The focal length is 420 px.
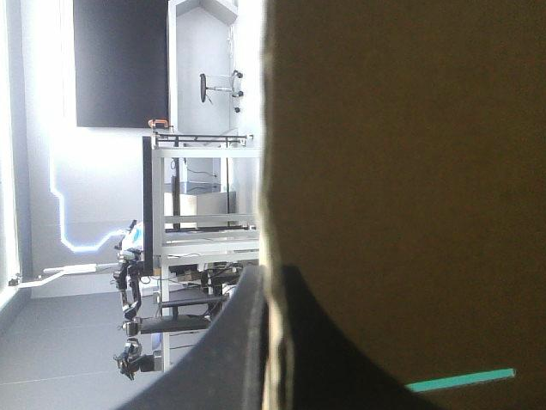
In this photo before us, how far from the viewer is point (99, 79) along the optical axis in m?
3.82

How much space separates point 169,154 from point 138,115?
5.277 ft

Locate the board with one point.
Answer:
(411, 171)

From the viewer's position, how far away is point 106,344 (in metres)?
3.31

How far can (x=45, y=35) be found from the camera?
373.9 cm

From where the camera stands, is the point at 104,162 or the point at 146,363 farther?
the point at 104,162

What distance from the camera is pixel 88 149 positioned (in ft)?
12.93

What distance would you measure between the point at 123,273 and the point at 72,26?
8.032 ft

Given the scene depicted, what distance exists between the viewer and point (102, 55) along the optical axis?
380.3 cm

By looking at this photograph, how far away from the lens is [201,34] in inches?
167.26

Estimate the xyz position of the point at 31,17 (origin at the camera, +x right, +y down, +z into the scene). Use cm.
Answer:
(-213.1, -165.5, 369.4)

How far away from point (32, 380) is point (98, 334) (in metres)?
0.61

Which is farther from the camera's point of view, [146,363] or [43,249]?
[43,249]

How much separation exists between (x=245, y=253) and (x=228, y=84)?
2.20 metres

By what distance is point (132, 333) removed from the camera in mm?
2518

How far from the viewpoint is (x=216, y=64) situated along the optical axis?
14.239 feet

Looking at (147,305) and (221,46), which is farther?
(221,46)

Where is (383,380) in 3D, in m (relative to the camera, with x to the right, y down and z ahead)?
(0.017, 0.027, 0.068)
